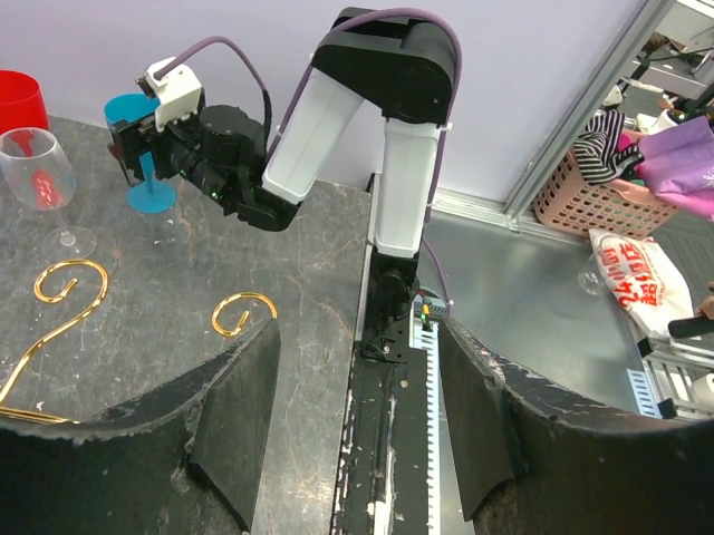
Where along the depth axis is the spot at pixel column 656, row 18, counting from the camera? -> roughly 60.0cm
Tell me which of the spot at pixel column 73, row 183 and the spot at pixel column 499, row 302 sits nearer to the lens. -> the spot at pixel column 73, row 183
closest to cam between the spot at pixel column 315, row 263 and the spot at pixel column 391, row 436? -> the spot at pixel column 391, row 436
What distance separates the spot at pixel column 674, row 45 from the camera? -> roughly 78.5cm
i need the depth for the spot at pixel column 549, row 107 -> roughly 74.9cm
